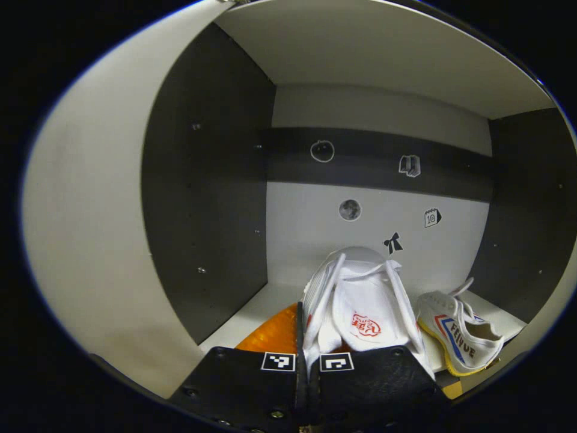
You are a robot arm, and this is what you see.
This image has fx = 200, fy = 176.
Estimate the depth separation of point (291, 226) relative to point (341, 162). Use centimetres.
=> 4.5 centimeters.
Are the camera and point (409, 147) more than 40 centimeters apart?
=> No.
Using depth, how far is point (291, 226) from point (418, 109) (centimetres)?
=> 27.1 centimeters.
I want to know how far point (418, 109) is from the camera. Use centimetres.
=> 17.9 centimeters.
